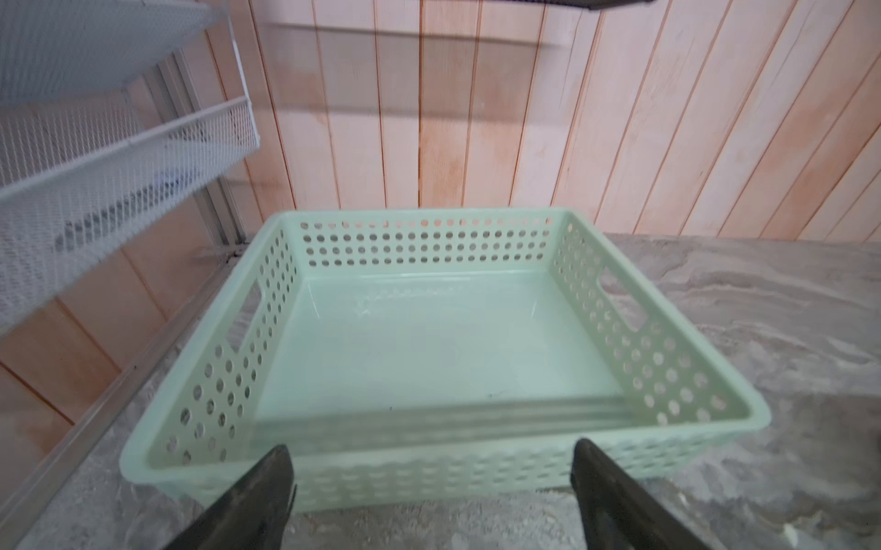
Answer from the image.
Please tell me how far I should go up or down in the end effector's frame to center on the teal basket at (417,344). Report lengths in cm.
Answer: Shift 10 cm down.
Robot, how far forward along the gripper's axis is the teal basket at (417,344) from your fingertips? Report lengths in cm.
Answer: 18 cm in the pointing direction.
